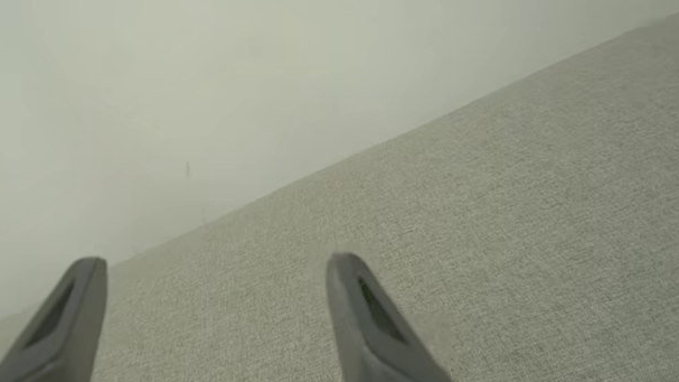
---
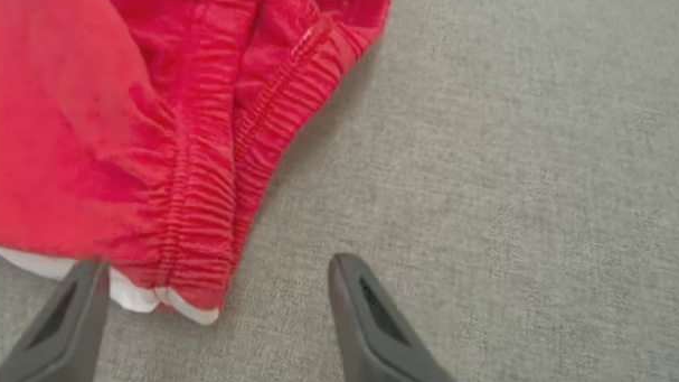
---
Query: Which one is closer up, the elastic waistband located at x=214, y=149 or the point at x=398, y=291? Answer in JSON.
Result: {"result": "elastic waistband located at x=214, y=149"}
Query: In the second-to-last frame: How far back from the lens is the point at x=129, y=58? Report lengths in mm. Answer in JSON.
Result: {"result_mm": 585}
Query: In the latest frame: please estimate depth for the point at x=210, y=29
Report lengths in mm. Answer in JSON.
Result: {"result_mm": 171}
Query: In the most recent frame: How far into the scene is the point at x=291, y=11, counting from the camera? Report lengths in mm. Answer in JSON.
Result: {"result_mm": 173}
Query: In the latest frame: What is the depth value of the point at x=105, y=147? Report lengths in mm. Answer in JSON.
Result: {"result_mm": 126}
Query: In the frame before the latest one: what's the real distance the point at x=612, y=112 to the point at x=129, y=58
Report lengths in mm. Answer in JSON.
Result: {"result_mm": 456}
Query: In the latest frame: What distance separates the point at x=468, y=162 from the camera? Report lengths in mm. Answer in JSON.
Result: {"result_mm": 202}
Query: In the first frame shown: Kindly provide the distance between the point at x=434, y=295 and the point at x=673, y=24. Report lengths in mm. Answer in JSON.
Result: {"result_mm": 336}
